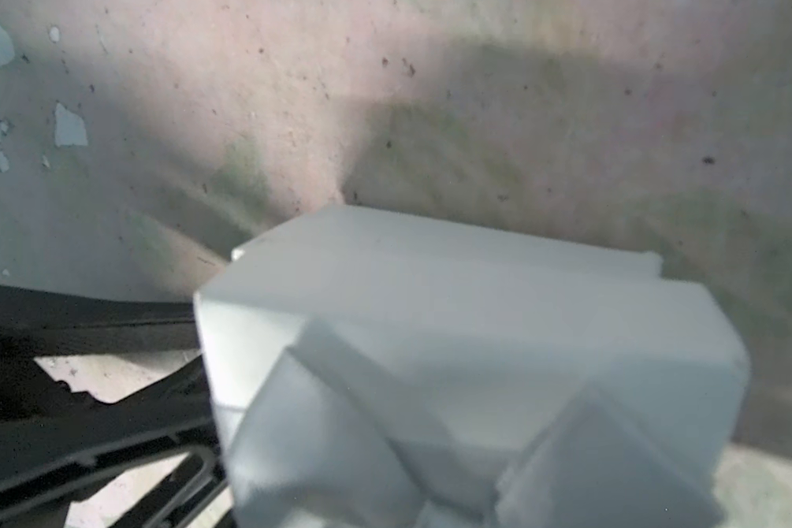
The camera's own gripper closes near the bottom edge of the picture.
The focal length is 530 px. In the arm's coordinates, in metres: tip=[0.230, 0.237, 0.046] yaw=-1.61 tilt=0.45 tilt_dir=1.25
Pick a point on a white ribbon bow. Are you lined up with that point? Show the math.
White ribbon bow: pixel (623, 491)
Going straight down, the gripper lands at: (432, 524)
Gap right in the picture ≈ 0.030 m
Gap up in the picture ≈ 0.031 m
Picture right, in the arm's axes = (cos(yaw), sin(yaw)) = (cos(-1.61), sin(-1.61)) = (-0.039, -0.999)
Picture up, in the arm's axes = (-sin(yaw), cos(yaw)) = (0.999, -0.039)
Move = gap right * picture right + gap up * picture up = 0.030 * (-0.039, -0.999) + 0.031 * (0.999, -0.039) = (0.030, -0.031) m
New position = tip + move = (0.230, 0.237) + (0.030, -0.031) = (0.260, 0.206) m
Length of the move = sqrt(0.030^2 + (-0.031)^2) = 0.043 m
Lined up (within 0.02 m)? 0.043 >= 0.02, so no
